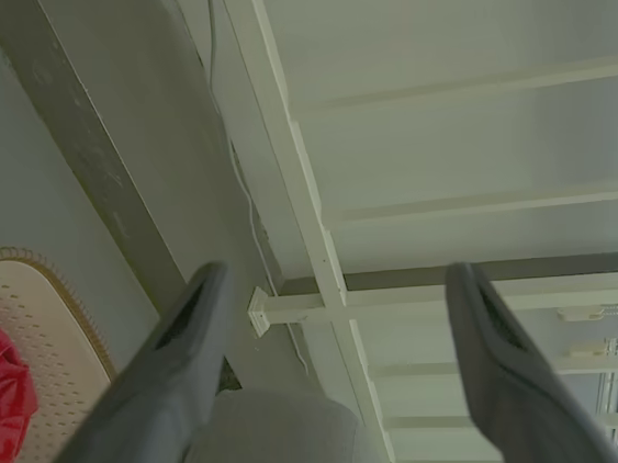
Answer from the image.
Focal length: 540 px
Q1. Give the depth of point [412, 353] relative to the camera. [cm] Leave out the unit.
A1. 124.4

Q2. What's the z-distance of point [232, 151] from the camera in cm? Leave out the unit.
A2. 104.0

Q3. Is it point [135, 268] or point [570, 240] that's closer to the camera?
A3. point [135, 268]

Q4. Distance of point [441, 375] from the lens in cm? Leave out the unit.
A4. 107.4

